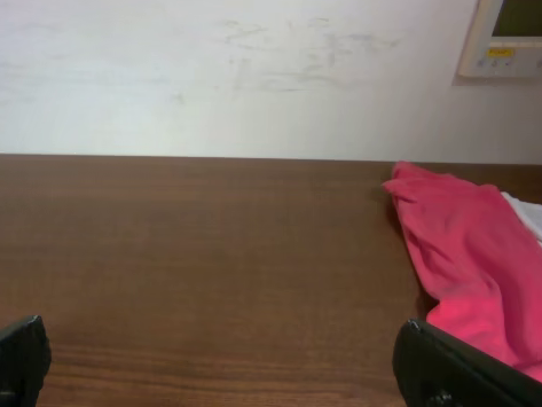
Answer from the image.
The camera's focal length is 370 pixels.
TCP lateral offset to the red garment near (505, 310): right: 240 mm
jaw tips to the red garment near (505, 310) forward along the tool axis: 175 mm
